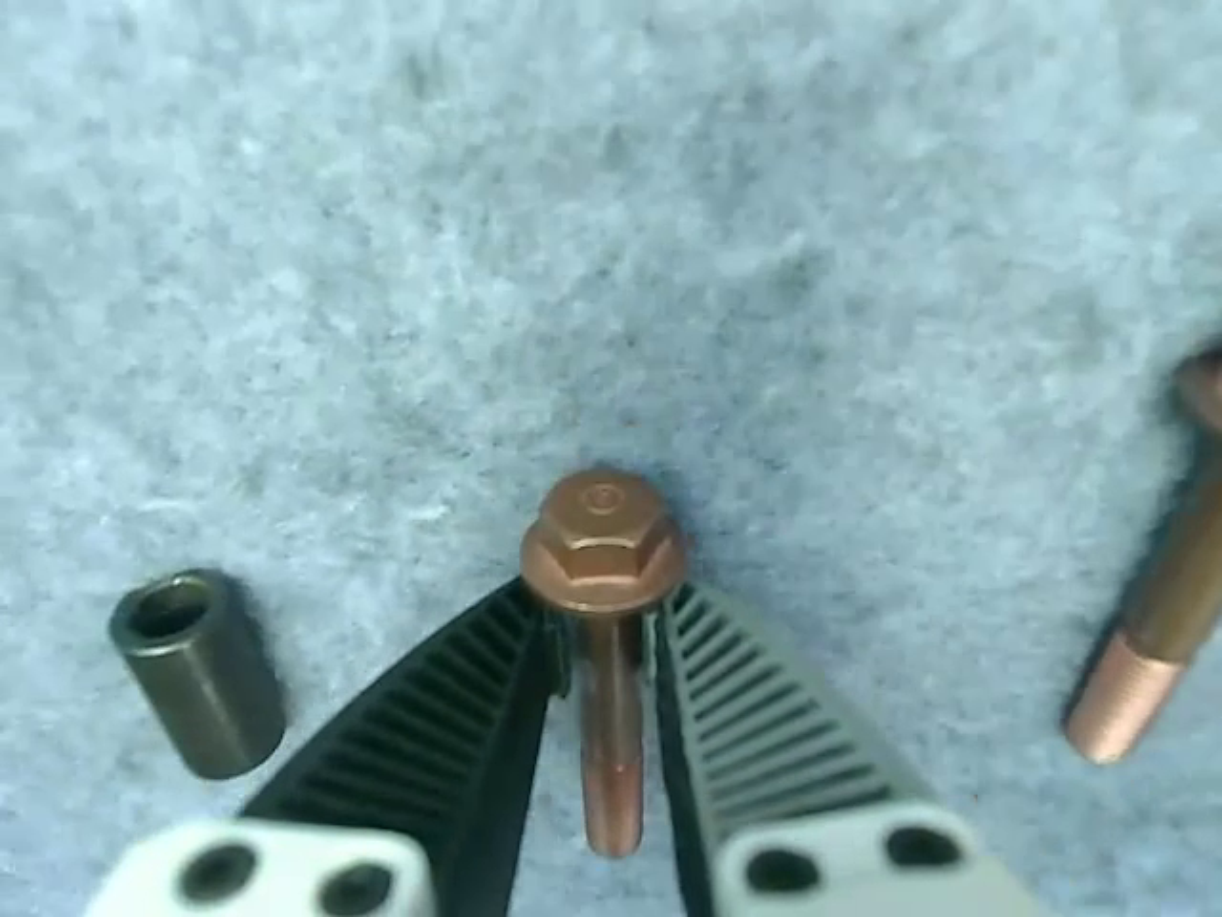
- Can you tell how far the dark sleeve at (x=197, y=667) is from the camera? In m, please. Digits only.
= 0.129
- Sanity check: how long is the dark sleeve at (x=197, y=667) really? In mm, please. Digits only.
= 36
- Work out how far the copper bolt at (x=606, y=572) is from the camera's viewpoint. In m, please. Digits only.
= 0.101
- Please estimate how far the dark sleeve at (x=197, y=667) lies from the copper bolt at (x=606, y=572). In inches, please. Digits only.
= 2.7
